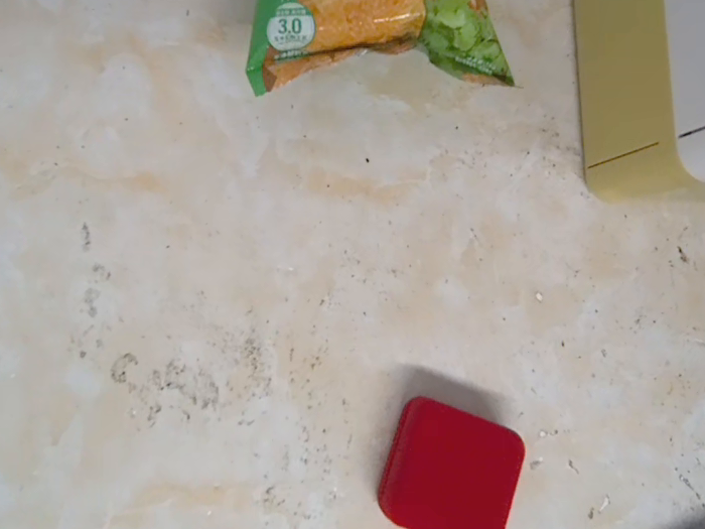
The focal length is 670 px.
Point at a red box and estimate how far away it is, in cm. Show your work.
Pixel: (452, 471)
Edges: (390, 454), (513, 495)
Apparent span = √((513 − 390)² + (495 − 454)²) = 130 px
Physical span ≈ 6.0 cm
Depth = focal length × physical span / apparent span = 670 × 6.0 / 130 = 30.9 cm
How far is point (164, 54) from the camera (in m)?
0.314
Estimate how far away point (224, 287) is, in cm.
31.0
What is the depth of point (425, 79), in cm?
34.6
